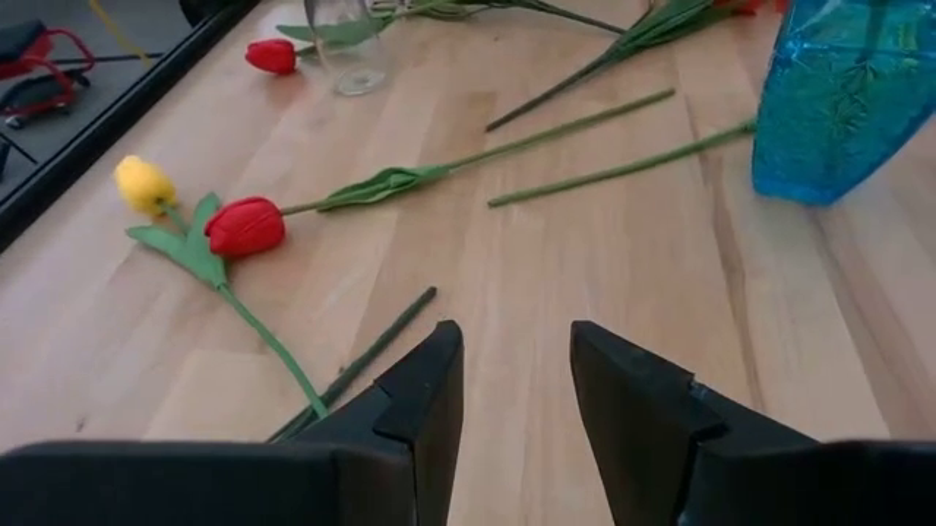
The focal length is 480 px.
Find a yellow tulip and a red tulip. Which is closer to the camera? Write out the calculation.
Yellow tulip: at (148, 190), depth ≈ 33.5 cm
Red tulip: at (244, 228), depth ≈ 29.2 cm
Depths: 29.2 < 33.5
Answer: red tulip
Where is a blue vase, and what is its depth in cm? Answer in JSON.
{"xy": [850, 86], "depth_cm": 21.2}
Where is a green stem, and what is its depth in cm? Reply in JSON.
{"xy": [726, 136], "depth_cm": 31.6}
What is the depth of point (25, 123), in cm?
255.8
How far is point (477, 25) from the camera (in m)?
0.481
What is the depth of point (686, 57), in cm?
38.4
